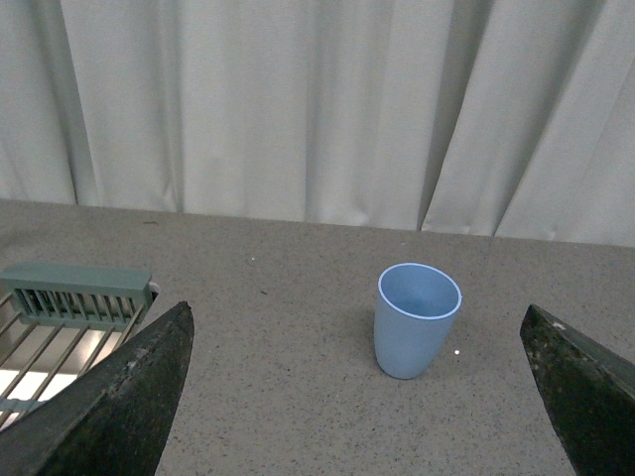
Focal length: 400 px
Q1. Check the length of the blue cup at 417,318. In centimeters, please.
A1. 11.6

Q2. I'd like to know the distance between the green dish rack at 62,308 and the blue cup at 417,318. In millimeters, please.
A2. 436

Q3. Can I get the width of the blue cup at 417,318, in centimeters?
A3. 7.2

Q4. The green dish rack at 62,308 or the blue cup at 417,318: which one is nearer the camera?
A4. blue cup

